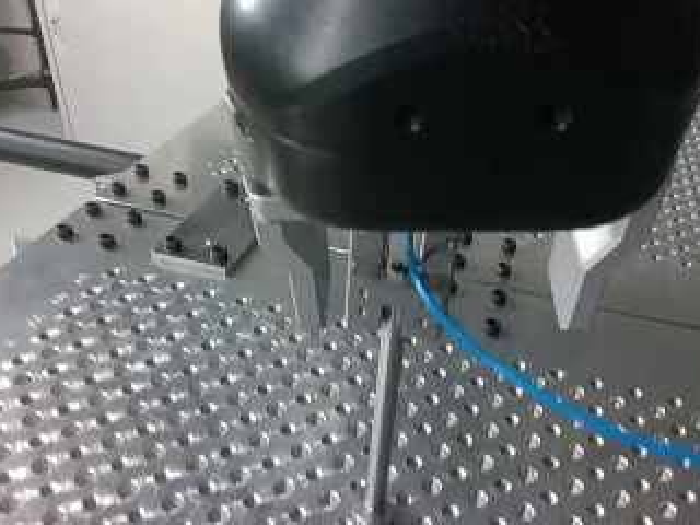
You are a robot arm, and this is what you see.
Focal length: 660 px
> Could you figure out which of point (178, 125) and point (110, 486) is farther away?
point (178, 125)
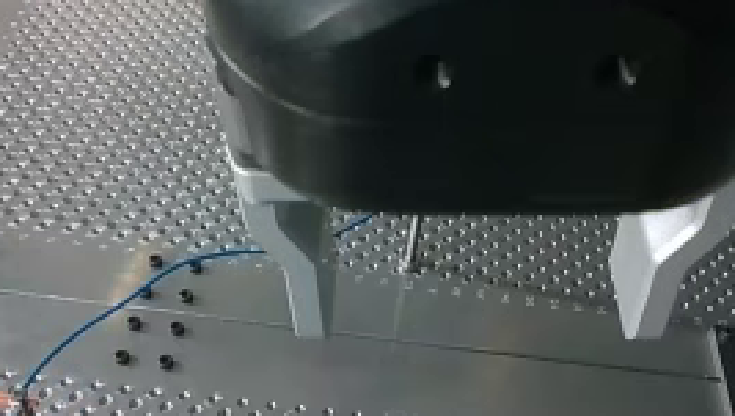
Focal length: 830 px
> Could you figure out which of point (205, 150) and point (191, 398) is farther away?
point (205, 150)
